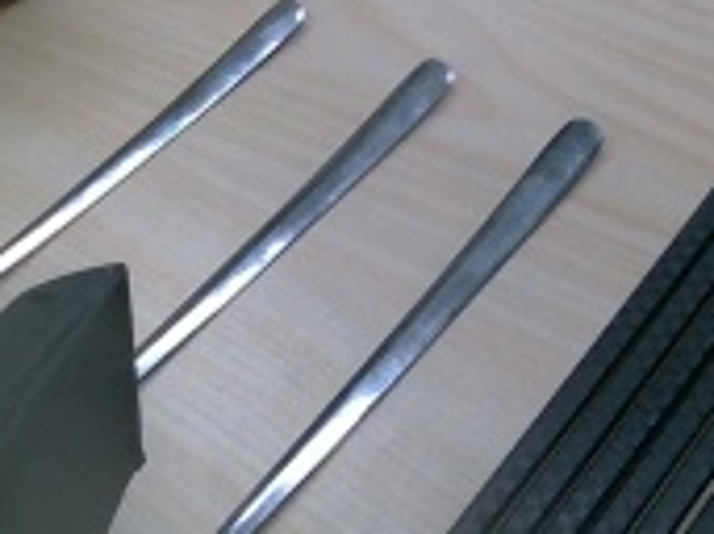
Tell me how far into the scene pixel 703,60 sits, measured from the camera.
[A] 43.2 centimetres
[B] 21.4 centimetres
[B] 21.4 centimetres
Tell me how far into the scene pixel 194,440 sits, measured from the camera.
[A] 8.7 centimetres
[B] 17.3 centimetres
[B] 17.3 centimetres
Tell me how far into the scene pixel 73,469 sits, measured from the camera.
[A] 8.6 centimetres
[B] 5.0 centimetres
[A] 8.6 centimetres
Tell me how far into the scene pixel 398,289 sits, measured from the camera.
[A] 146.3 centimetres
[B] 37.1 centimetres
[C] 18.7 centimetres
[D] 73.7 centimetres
[C] 18.7 centimetres
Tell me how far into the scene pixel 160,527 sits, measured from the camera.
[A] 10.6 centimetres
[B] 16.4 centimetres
[B] 16.4 centimetres
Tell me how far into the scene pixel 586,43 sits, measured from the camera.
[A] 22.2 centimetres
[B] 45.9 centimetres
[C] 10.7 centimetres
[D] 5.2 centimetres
[A] 22.2 centimetres
